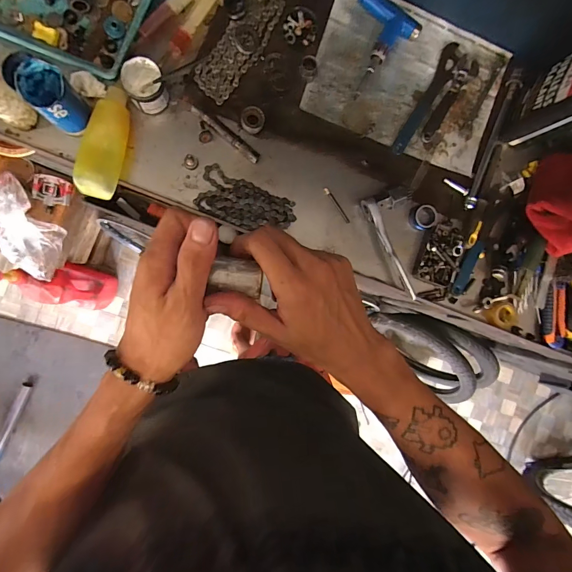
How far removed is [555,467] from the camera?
153.8cm

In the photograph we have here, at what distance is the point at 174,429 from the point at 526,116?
2.121 ft

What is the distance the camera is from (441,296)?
1.868 ft

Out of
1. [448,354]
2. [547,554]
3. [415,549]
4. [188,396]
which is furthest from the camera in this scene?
[448,354]

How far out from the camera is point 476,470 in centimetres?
30.7

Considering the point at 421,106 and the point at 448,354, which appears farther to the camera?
the point at 448,354

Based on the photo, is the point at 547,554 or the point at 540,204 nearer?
the point at 547,554

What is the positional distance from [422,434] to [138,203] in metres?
0.703

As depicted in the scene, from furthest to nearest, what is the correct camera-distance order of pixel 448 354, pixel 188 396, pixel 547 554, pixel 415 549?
pixel 448 354 > pixel 188 396 > pixel 547 554 > pixel 415 549

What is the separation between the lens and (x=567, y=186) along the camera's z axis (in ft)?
1.670

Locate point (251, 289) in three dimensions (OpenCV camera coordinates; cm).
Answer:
(-2.7, 0.3, 26.6)

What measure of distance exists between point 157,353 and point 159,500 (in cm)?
10.6

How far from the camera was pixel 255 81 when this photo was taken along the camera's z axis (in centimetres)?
51.5

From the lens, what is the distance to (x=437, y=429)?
12.13 inches

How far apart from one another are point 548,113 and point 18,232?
3.674 ft

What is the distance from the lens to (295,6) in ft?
1.669

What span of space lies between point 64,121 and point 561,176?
27.84 inches

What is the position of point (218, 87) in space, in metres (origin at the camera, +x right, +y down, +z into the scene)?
(-0.100, -0.290, 0.509)

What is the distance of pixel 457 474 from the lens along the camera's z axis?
1.009 ft

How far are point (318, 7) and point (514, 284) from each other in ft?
1.724

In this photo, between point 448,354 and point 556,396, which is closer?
point 448,354

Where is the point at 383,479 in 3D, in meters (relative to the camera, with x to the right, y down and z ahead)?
(0.085, 0.169, 0.305)

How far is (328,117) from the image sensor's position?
52.9 cm
